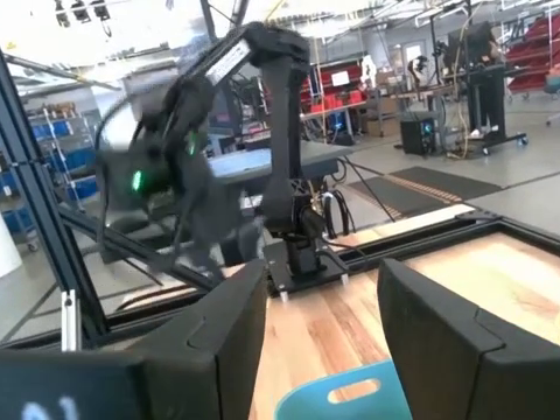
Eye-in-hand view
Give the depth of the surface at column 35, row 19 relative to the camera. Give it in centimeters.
425.2 centimeters

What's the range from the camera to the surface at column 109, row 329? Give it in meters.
0.615 meters

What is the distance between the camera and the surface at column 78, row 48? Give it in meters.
4.375 meters

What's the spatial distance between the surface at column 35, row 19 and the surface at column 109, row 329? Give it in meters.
4.973 meters

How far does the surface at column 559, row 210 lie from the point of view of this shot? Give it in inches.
100.5 inches

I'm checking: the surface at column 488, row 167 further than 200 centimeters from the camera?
Yes

